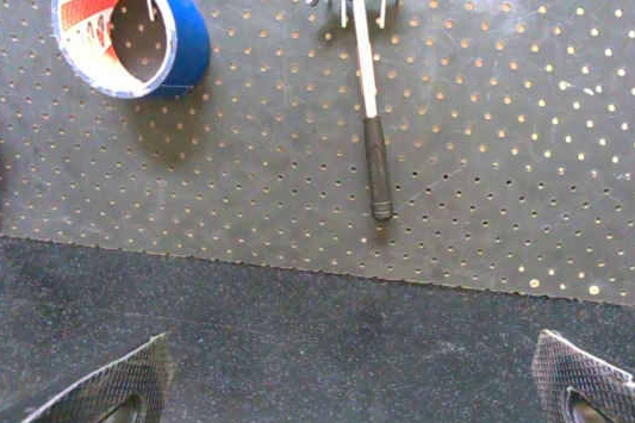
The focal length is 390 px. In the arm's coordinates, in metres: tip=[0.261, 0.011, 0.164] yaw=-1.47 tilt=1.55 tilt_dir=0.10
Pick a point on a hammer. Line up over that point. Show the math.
Hammer: at (368, 107)
Going straight down, the gripper lands: below the picture
Offset right in the picture ≈ 0.006 m
Offset up in the picture ≈ 0.231 m
Picture right, in the arm's axes = (cos(yaw), sin(yaw)) = (cos(-1.47), sin(-1.47)) = (0.101, -0.995)
Picture up, in the arm's axes = (-sin(yaw), cos(yaw)) = (0.995, 0.101)
Move = offset right × picture right + offset up × picture up = 0.006 × (0.101, -0.995) + 0.231 × (0.995, 0.101) = (0.230, 0.017) m
Goal = tip + move = (0.261, 0.011) + (0.230, 0.017) = (0.491, 0.028) m
Distance to move = √(0.230² + 0.017²) = 0.231 m
Lined up already (within 0.02 m)? 0.231 ≥ 0.02, so no
